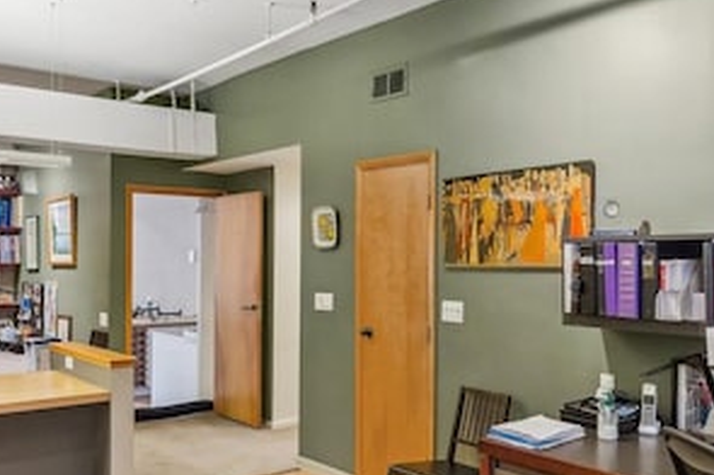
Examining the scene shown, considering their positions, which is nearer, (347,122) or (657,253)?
(657,253)

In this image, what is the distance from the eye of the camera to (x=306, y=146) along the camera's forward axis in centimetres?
527

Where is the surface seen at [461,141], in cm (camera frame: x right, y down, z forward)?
(57, -50, 405)

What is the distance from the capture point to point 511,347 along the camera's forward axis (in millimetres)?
3695

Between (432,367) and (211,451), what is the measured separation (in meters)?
2.34

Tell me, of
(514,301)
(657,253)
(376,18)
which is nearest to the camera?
(657,253)

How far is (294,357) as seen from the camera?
657 cm

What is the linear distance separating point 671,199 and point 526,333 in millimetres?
976

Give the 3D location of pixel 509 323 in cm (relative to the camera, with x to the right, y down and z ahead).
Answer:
(78, 44, 371)

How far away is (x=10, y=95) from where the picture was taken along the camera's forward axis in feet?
17.4

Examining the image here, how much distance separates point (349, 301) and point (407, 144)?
1.10 metres

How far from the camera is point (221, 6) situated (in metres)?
4.51

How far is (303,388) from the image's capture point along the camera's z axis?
5.19 meters

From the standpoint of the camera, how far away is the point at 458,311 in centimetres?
400

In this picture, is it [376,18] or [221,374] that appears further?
[221,374]

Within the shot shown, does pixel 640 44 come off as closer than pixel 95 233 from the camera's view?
Yes

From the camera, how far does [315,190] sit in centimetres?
516

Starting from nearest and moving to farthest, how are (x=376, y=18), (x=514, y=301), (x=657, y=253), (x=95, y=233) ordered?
(x=657, y=253)
(x=514, y=301)
(x=376, y=18)
(x=95, y=233)

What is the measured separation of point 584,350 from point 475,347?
2.33ft

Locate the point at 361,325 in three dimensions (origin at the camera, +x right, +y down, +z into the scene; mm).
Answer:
(44, 563, 4696)

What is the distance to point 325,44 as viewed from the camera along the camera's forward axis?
202 inches

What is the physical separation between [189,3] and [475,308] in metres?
2.37

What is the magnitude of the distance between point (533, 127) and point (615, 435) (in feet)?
5.18
